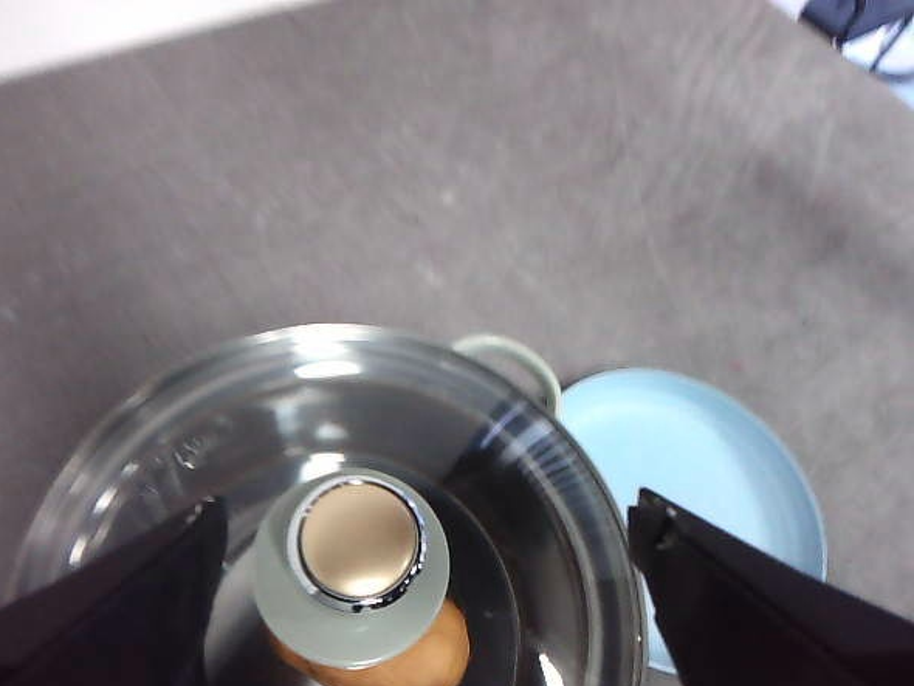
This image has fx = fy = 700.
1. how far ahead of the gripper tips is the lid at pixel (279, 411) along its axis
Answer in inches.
7.7 in
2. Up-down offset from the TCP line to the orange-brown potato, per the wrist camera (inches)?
down: 6.1 in
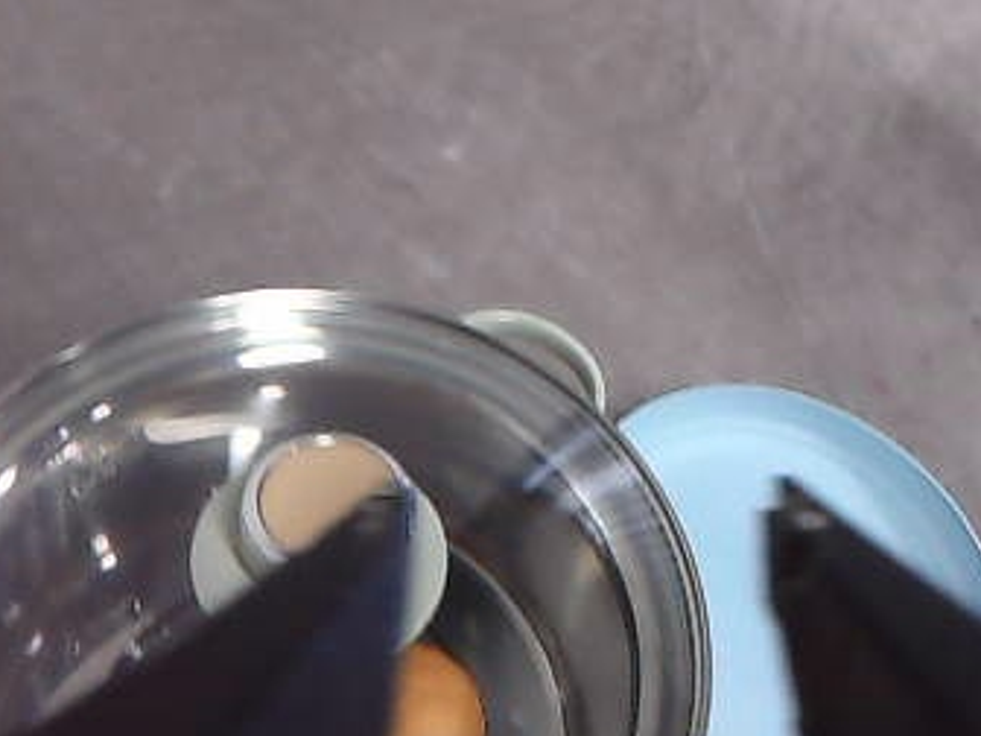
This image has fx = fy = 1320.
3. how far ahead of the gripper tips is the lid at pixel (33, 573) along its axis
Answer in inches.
9.3 in
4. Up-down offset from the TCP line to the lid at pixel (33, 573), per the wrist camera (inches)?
down: 6.5 in
